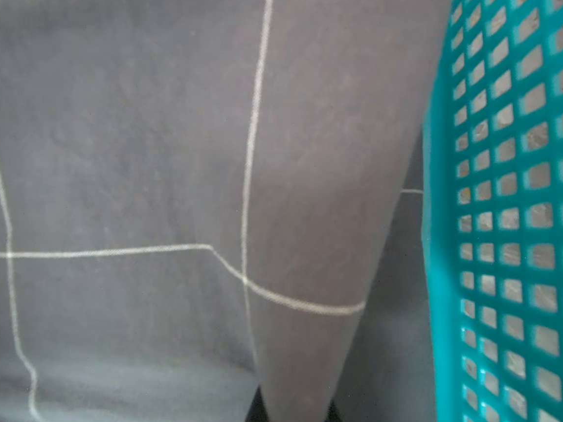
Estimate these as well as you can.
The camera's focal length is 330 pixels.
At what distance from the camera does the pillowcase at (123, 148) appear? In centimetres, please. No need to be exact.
That's 9 cm.
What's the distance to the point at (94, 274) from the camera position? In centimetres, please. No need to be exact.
9 cm from the camera.
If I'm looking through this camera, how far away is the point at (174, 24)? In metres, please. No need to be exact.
Somewhere near 0.08 m.
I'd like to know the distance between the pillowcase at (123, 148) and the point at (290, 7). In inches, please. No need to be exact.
My estimate is 2 in.
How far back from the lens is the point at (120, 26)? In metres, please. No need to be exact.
Somewhere near 0.08 m.
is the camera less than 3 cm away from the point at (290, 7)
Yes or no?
no
